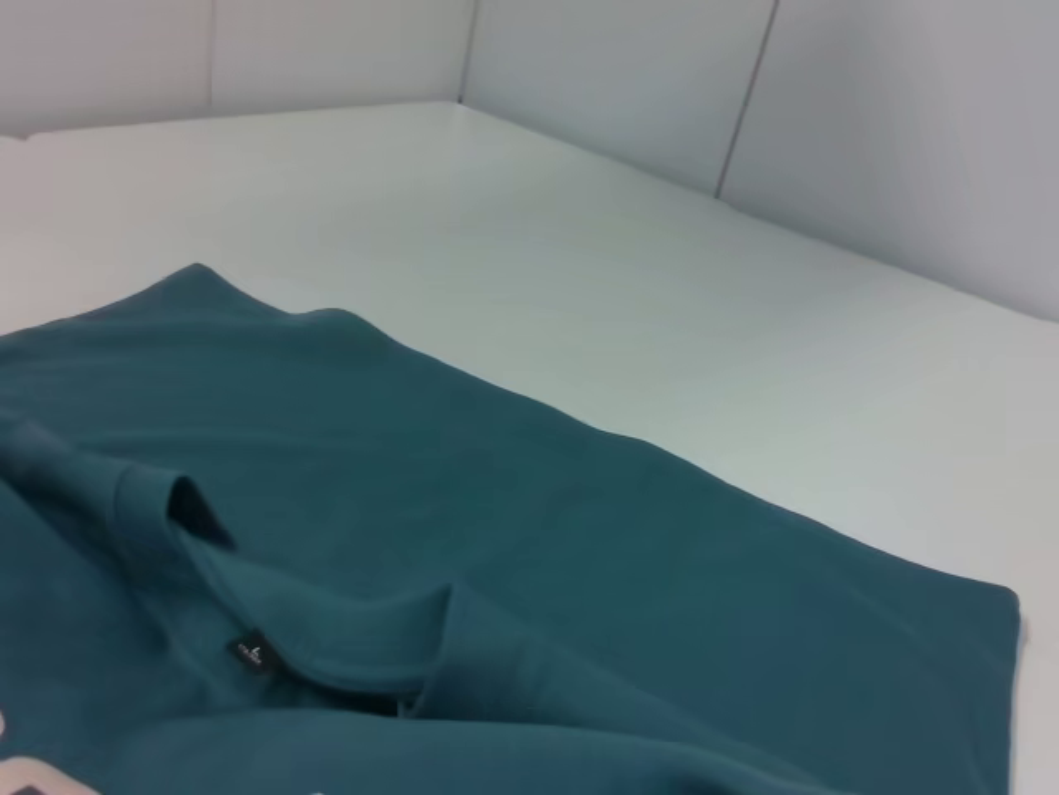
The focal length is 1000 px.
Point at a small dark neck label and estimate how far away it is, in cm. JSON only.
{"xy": [252, 650], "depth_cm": 37.5}
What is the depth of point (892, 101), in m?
1.000
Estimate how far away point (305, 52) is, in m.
1.095
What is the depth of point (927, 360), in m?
0.817
